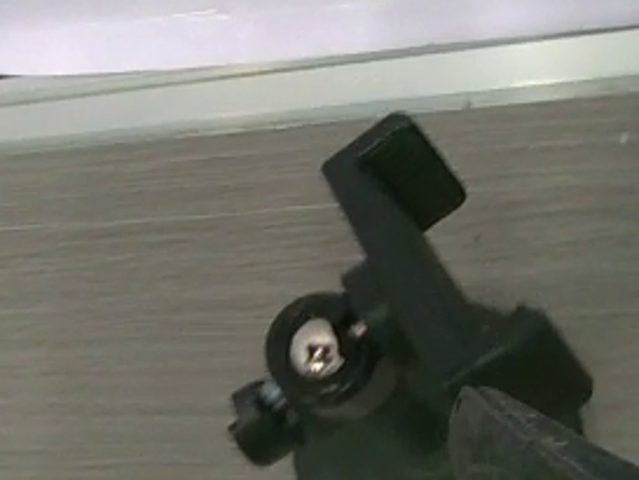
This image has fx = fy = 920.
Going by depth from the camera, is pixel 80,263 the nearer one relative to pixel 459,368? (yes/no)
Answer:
No.
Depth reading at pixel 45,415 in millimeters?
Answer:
419 mm.
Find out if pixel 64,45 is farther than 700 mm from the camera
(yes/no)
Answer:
No.
